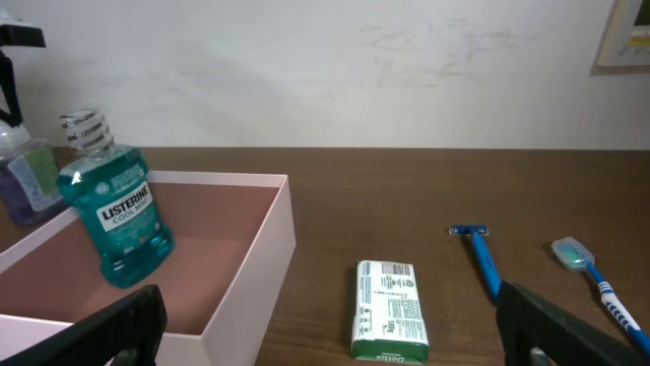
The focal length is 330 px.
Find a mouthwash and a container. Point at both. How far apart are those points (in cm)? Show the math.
Mouthwash: pixel (115, 220), depth ≈ 30.0 cm
Container: pixel (258, 269), depth ≈ 26.2 cm
Difference in the image plane ≈ 14.4 cm
Depth difference = 30.0 - 26.2 = 3.8 cm
Straight-line distance = sqrt(difference in the image plane^2 + depth difference^2) = sqrt(14.4^2 + 3.8^2) = 14.9 cm
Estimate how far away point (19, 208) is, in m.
0.45
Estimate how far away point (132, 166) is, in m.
0.31
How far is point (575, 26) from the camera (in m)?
0.49
